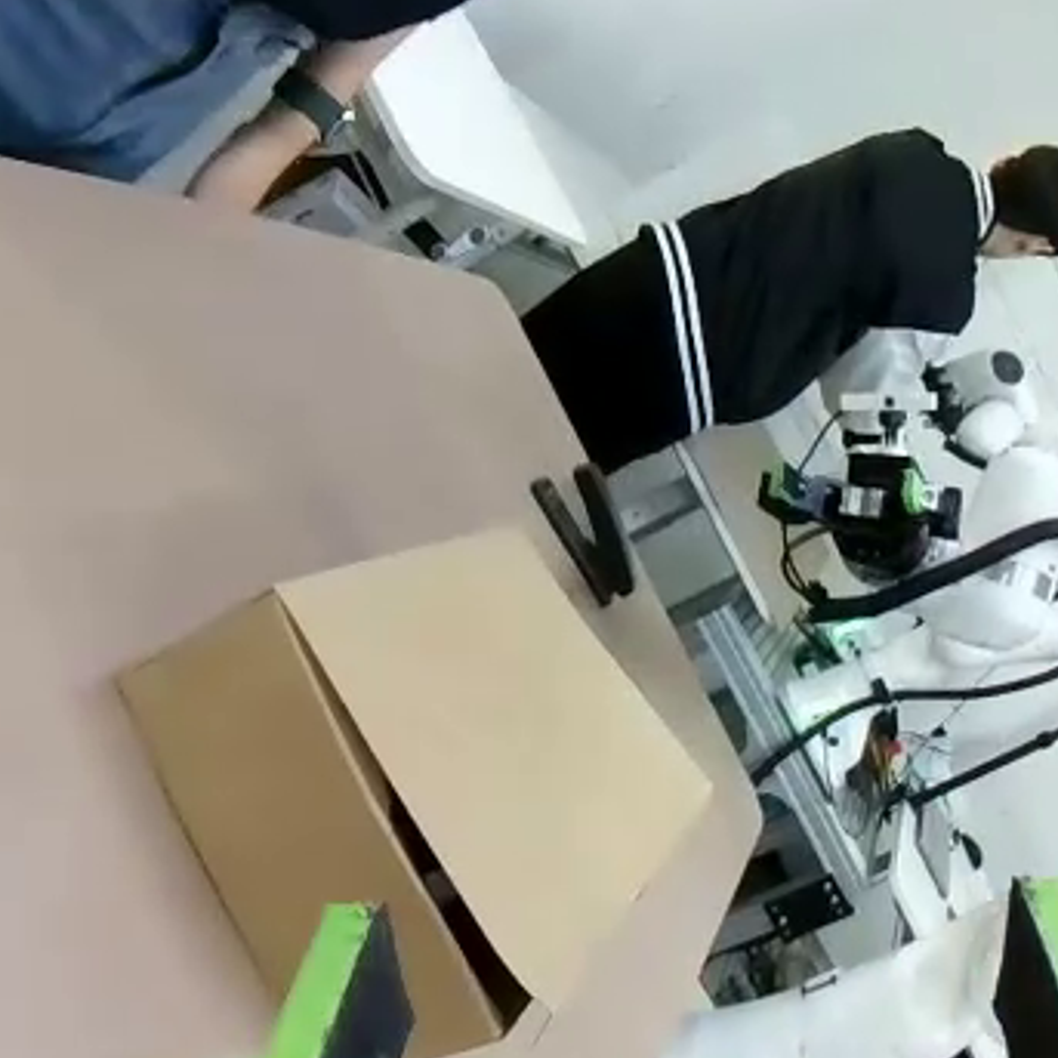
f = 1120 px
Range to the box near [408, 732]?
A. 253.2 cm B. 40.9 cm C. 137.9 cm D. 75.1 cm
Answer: B
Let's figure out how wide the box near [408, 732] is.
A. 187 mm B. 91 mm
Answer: A
